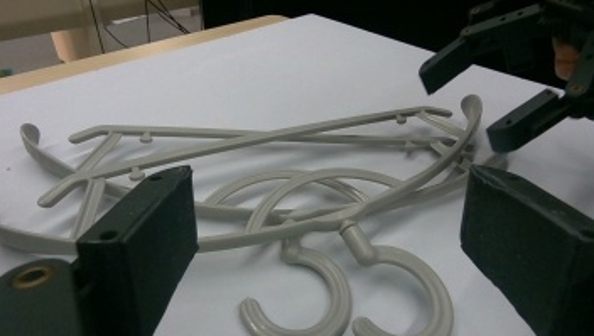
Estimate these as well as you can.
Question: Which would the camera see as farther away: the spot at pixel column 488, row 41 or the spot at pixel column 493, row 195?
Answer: The spot at pixel column 488, row 41.

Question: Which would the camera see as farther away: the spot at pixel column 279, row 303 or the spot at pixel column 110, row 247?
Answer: The spot at pixel column 279, row 303.

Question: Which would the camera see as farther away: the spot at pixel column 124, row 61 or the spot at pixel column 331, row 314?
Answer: The spot at pixel column 124, row 61.

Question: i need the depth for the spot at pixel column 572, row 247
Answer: I'd say 6.5 cm.

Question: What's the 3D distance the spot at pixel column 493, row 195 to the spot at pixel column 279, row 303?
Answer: Estimated: 15.1 cm.

